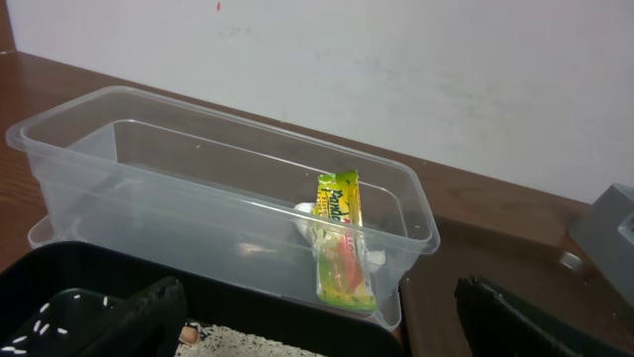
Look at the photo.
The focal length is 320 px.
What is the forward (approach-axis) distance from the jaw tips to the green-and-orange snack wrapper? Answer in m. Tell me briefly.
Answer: Something like 0.14 metres.
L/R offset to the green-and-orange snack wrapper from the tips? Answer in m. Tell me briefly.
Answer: Approximately 0.02 metres to the right.
